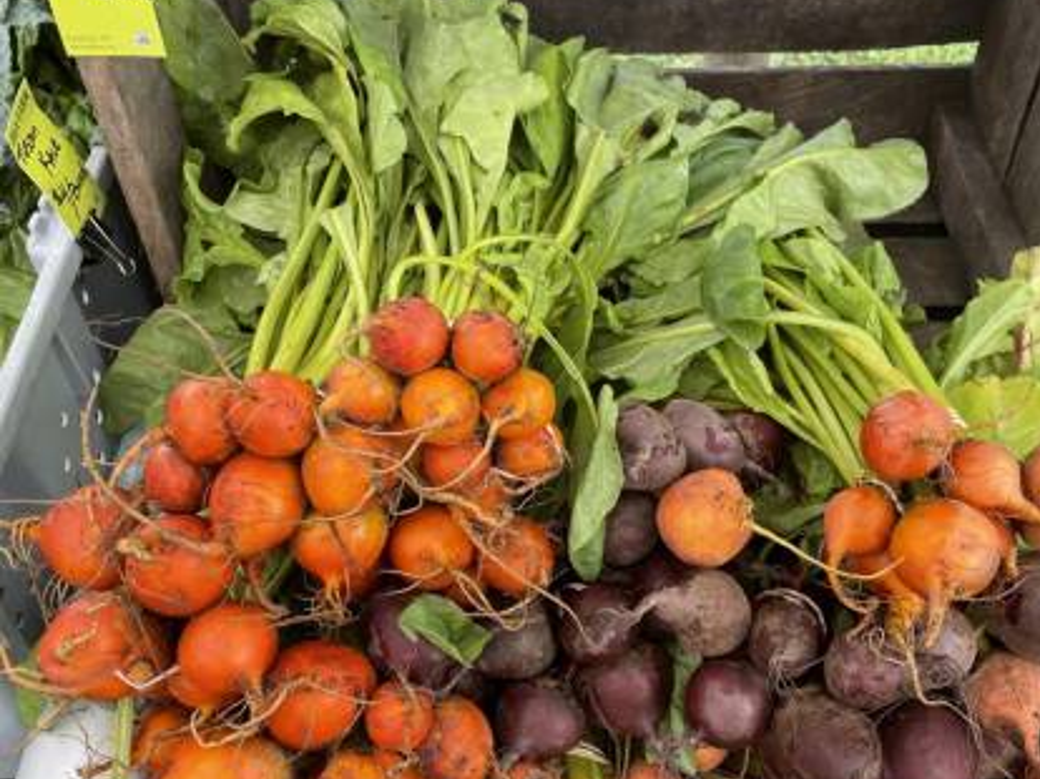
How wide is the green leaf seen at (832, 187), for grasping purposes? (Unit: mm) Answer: 63mm
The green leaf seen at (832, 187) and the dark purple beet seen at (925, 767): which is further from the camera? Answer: the green leaf
